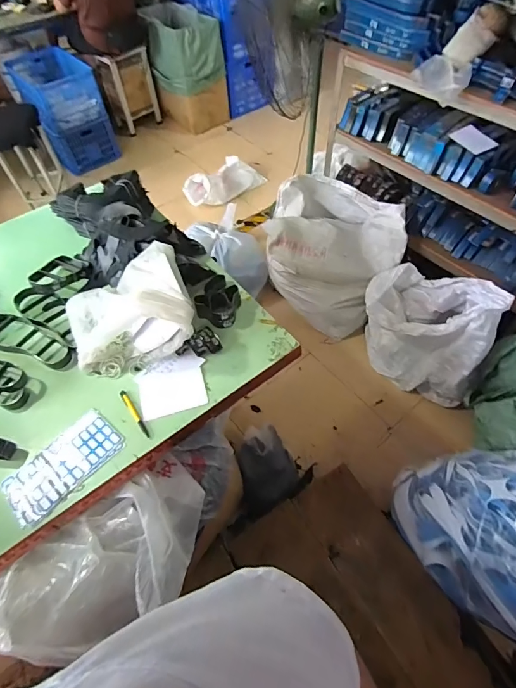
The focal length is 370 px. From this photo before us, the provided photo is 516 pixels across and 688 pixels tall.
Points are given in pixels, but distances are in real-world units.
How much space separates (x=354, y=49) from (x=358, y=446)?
1.516 m

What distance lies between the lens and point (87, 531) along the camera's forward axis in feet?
2.535

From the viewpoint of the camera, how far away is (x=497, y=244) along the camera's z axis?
142.3 centimetres

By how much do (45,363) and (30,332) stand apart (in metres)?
0.124

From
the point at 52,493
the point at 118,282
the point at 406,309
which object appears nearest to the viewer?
the point at 52,493

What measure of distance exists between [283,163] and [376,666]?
267.8 centimetres

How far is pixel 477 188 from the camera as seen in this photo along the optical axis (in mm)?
1280

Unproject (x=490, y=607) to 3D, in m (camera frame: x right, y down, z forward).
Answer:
(0.598, 0.675, 0.983)

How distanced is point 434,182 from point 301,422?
1.093 meters

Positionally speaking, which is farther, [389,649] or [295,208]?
[295,208]

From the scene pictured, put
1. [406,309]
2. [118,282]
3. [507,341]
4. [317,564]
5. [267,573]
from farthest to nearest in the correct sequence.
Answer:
1. [406,309]
2. [507,341]
3. [317,564]
4. [118,282]
5. [267,573]

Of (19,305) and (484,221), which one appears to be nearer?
(19,305)

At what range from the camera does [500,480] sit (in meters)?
1.038

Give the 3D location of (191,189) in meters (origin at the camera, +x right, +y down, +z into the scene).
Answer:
(-0.422, -0.991, 2.351)

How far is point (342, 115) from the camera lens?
1521 millimetres

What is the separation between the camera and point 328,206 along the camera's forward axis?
1.724 metres

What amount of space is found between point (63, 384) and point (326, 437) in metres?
1.045

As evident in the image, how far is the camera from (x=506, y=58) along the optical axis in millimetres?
1085

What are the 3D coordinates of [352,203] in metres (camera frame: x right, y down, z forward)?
(0.426, -0.633, 1.658)

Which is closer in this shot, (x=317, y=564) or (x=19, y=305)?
(x=19, y=305)

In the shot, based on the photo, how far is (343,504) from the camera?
4.288ft

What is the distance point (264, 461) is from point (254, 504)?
0.151 m

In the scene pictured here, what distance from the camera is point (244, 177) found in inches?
96.30
